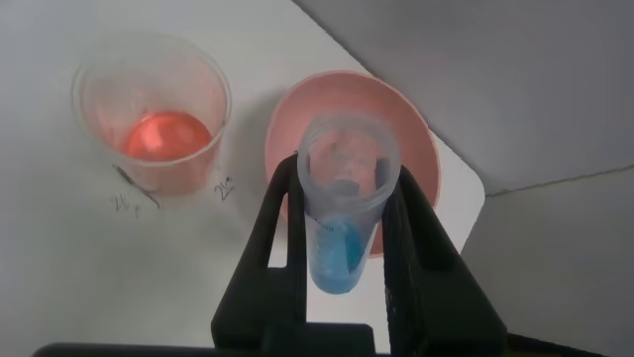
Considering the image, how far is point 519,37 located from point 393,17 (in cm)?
10.7

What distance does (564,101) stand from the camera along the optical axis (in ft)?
0.874

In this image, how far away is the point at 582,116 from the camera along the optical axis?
0.267 m

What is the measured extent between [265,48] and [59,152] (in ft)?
0.669

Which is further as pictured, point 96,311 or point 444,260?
point 96,311

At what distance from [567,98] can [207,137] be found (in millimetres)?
306

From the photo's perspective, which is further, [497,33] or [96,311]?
[497,33]

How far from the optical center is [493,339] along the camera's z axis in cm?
6.2

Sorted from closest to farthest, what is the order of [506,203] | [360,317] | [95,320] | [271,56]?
1. [95,320]
2. [360,317]
3. [271,56]
4. [506,203]

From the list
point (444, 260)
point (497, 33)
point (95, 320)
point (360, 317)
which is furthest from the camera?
point (360, 317)

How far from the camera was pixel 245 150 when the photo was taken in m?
0.297

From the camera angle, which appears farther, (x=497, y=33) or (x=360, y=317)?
(x=360, y=317)

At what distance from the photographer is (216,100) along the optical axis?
281mm

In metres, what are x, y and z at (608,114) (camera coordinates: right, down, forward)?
(0.235, -0.054, 0.254)

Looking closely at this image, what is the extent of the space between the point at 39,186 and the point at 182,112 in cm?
12.0

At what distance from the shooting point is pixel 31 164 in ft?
0.783

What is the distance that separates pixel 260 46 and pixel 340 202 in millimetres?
277

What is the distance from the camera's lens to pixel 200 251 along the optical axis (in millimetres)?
266

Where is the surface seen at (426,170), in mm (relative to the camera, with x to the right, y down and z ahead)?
(98, -11, 283)

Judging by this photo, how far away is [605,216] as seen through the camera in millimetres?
323

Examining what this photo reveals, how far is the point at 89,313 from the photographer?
23.1cm

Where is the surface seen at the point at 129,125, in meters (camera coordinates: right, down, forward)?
(-0.152, -0.046, 0.262)

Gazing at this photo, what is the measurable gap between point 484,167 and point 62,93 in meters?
0.424
